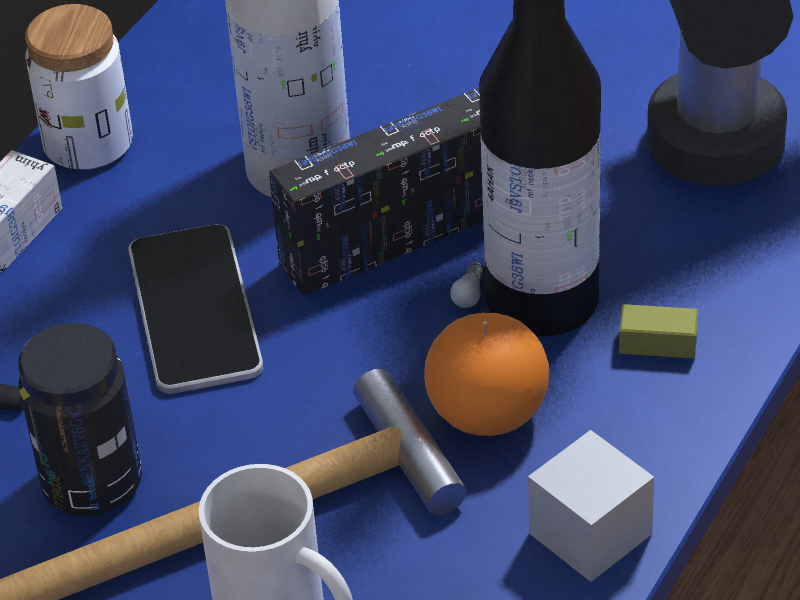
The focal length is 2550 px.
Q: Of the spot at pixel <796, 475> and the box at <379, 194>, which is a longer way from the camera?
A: It's the spot at pixel <796, 475>.
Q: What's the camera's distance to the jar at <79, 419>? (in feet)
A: Looks like 5.0 feet.
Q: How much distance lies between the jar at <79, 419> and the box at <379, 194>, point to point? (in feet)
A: Just about 0.9 feet.
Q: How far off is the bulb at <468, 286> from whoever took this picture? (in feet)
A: 5.6 feet, roughly.
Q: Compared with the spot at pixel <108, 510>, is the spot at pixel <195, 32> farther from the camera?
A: Yes.
